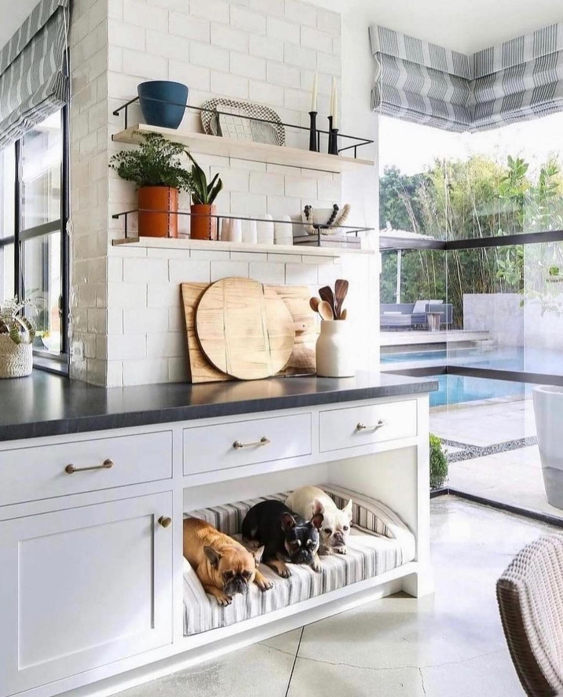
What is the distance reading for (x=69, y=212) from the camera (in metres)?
3.04

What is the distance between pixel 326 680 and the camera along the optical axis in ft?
7.12

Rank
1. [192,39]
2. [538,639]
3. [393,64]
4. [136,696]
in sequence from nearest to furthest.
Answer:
1. [538,639]
2. [136,696]
3. [192,39]
4. [393,64]

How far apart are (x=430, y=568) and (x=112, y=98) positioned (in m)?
2.27

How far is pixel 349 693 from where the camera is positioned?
210cm

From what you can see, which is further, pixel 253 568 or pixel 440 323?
pixel 440 323

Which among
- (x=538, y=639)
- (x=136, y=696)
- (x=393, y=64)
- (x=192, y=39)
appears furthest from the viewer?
(x=393, y=64)

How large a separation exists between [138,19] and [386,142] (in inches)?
60.6

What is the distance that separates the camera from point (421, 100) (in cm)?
361

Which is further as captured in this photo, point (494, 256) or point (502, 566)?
point (494, 256)

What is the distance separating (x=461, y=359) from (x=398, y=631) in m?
1.90

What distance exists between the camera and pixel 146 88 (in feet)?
8.27

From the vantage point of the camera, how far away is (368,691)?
2.11 meters

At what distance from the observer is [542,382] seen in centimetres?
361

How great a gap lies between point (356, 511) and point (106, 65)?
207cm

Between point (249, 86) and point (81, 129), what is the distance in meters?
0.74

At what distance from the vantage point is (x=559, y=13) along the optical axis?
3.39 meters

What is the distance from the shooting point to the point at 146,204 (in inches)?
101

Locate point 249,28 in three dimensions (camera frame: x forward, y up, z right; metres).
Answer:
(2.92, 1.38, -0.14)

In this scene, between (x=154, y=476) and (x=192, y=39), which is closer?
(x=154, y=476)

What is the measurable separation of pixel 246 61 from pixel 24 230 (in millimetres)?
1648

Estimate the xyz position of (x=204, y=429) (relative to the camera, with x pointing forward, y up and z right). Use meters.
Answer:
(2.18, -0.26, -0.25)

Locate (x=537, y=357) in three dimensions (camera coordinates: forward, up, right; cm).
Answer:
(365, -5, 138)
